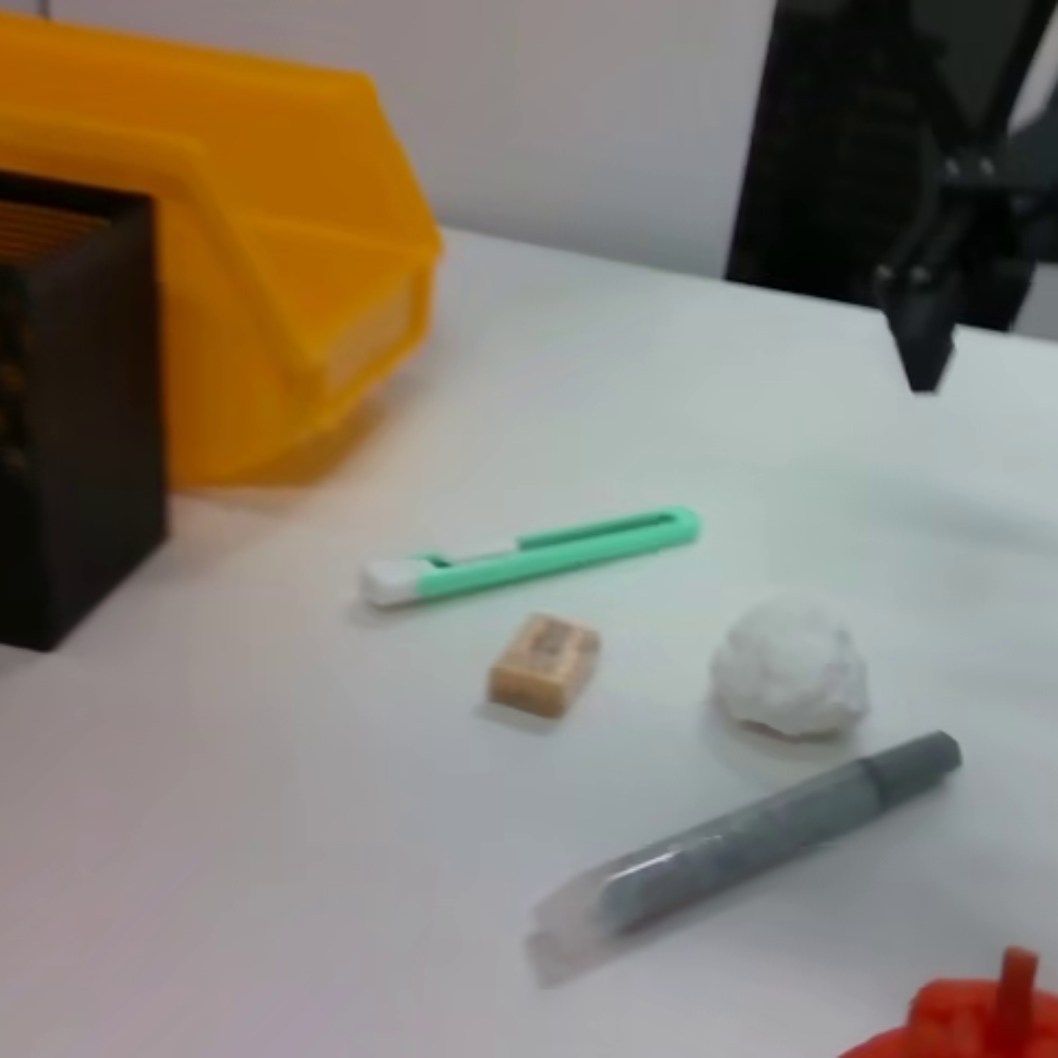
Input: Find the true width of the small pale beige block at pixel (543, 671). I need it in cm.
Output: 2.5
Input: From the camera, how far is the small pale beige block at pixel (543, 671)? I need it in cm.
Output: 36.5
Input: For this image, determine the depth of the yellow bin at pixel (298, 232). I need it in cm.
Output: 52.9
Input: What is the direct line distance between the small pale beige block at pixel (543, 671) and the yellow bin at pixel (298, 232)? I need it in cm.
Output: 25.1
